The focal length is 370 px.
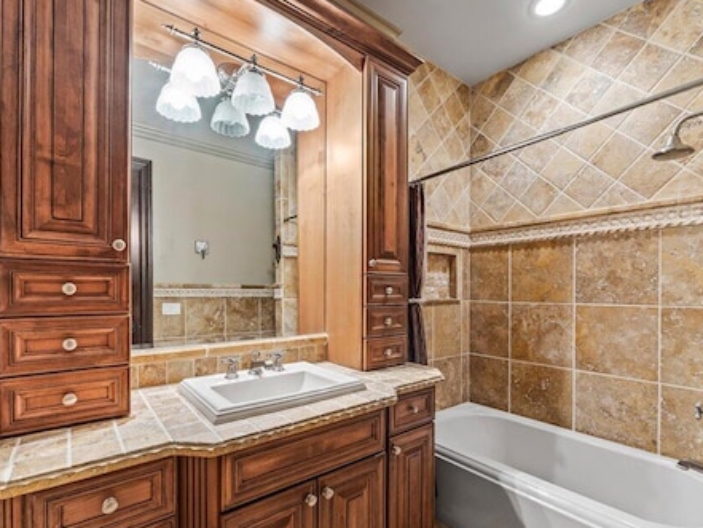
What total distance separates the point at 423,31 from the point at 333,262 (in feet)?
4.75

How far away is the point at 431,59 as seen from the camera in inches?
97.3

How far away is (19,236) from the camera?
0.94 meters

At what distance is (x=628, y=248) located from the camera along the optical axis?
194cm

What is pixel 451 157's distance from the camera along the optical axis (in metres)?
2.61

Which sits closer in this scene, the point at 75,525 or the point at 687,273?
the point at 75,525

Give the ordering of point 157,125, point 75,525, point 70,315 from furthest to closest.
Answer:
point 157,125
point 70,315
point 75,525

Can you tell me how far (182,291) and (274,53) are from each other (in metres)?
1.10

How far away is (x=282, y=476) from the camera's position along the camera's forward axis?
3.40 feet

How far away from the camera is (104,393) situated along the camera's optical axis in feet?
3.38

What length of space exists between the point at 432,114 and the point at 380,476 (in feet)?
7.04

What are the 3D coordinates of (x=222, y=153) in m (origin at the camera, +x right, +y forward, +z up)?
(-0.57, 1.69, 0.47)

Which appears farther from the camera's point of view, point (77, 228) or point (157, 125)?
point (157, 125)

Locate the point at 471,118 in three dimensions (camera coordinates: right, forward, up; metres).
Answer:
(0.86, 2.74, 1.02)

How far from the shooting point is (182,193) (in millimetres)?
1563

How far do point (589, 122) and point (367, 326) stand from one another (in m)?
1.30

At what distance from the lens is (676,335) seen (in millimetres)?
1764

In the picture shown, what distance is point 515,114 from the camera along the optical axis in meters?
2.47

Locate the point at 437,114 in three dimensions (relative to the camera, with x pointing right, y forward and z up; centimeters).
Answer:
(57, 252, 97)

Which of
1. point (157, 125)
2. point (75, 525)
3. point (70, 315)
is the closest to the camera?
point (75, 525)

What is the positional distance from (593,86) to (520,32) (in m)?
0.51

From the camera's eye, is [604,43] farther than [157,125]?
Yes

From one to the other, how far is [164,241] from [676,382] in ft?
7.93
